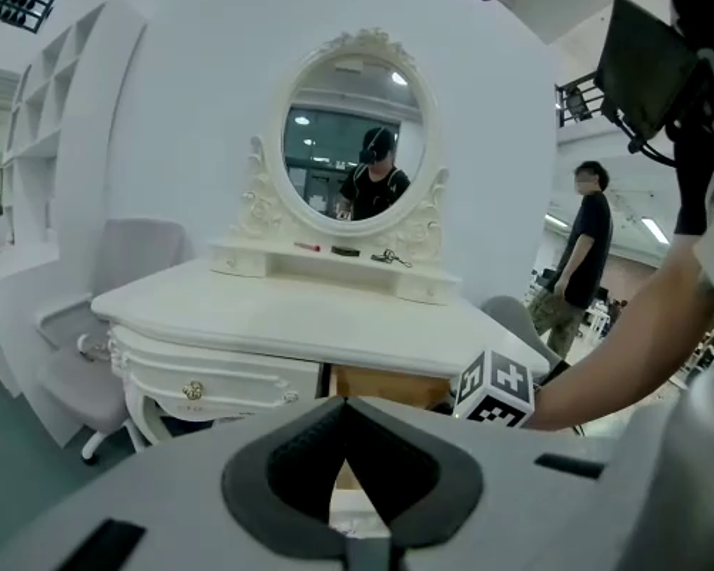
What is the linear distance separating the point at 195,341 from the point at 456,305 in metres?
0.695

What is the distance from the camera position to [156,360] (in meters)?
0.256

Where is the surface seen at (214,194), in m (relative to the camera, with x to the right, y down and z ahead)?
(-0.477, -0.316, 0.612)

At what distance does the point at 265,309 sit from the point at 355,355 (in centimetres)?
20.6

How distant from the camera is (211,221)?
0.637 metres

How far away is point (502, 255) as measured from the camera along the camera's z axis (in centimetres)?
76.5

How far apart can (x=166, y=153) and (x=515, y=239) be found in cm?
136.4

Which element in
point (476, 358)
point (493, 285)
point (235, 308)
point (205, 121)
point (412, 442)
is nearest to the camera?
point (412, 442)

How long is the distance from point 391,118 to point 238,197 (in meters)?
0.558

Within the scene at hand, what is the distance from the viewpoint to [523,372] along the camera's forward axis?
20.6 centimetres

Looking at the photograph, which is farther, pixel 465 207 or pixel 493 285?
pixel 493 285

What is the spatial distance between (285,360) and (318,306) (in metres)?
0.167

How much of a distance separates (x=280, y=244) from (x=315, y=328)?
35.5 centimetres

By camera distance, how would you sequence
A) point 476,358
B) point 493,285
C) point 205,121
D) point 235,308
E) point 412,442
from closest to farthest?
point 412,442 → point 476,358 → point 235,308 → point 205,121 → point 493,285

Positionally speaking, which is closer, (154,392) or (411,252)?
(154,392)

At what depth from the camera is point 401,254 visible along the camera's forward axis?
0.683 meters

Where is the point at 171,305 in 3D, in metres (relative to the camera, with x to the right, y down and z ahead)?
(-0.361, 0.037, 0.335)

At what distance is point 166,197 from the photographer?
0.592m

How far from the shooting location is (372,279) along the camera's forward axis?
0.655m

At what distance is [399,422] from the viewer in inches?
3.06

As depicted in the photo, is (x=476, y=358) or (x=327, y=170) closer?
(x=476, y=358)

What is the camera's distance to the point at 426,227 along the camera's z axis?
0.673m

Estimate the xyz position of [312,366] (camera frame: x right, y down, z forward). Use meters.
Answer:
(-0.068, 0.128, 0.320)
